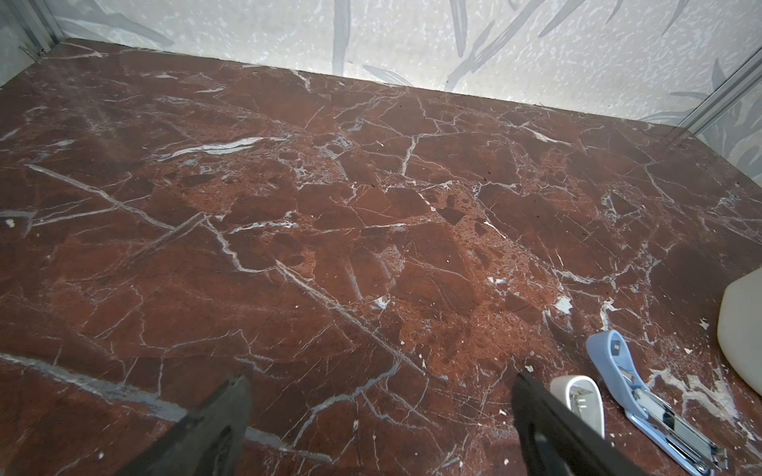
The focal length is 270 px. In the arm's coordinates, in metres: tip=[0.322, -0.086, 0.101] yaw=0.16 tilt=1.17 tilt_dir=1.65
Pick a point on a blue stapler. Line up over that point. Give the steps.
Blue stapler: pixel (649, 412)
Where the gripper would land: (348, 427)
Gap right in the picture ≈ 0.214 m
Gap up in the picture ≈ 0.010 m
Picture right, in the arm's axes = (cos(yaw), sin(yaw)) = (cos(0.16), sin(0.16)) = (0.987, 0.159)
Picture up, in the arm's axes = (-sin(yaw), cos(yaw)) = (-0.159, 0.987)
Move = gap right × picture right + gap up × picture up = 0.214 × (0.987, 0.159) + 0.010 × (-0.159, 0.987) = (0.210, 0.044) m
Target = tip + move = (0.322, -0.086) + (0.210, 0.044) = (0.532, -0.042) m
Distance to move = √(0.210² + 0.044²) = 0.215 m
Lined up before moving (within 0.02 m)? 0.215 ≥ 0.02, so no
